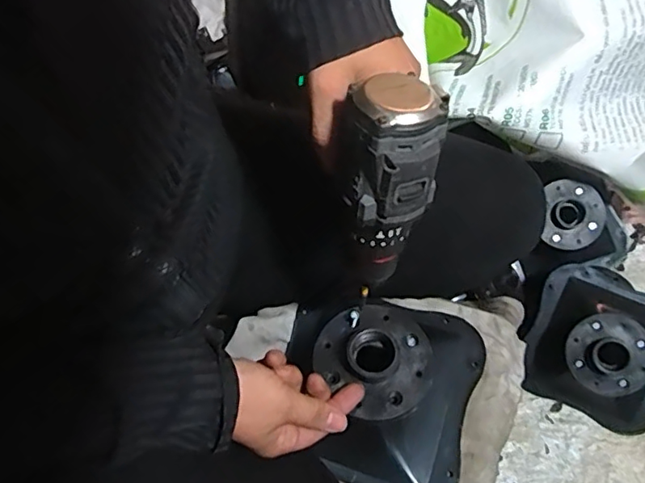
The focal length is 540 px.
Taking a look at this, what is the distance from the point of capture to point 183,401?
0.327m

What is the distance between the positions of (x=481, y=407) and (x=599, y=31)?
0.457 meters

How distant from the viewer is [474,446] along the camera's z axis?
47.1 cm

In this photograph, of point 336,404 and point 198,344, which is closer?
point 198,344

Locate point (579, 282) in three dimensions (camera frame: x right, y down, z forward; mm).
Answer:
(346, 55, 734)

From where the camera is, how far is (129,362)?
0.320 meters

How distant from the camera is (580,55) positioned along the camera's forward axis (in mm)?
638

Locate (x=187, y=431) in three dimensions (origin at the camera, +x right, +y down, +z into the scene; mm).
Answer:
(-82, 115, 329)

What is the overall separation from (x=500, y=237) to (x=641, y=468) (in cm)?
33.4

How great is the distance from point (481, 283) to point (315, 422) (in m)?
0.412

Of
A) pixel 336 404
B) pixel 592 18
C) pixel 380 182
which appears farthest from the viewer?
pixel 592 18

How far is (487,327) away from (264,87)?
306 mm

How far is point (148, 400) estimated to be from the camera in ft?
1.047

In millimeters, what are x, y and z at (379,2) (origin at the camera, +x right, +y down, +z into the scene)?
(35, -148, 336)

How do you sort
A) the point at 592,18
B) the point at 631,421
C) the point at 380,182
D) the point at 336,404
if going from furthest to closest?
the point at 631,421 → the point at 592,18 → the point at 336,404 → the point at 380,182

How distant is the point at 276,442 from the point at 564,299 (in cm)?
51.8

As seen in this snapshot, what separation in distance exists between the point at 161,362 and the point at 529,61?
56.5cm

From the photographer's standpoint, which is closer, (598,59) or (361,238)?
(361,238)

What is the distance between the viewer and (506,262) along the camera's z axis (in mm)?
717

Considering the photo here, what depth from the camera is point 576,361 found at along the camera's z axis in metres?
0.670

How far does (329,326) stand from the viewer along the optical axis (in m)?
0.461

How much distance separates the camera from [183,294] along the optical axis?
354 mm

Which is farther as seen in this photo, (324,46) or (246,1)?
(246,1)
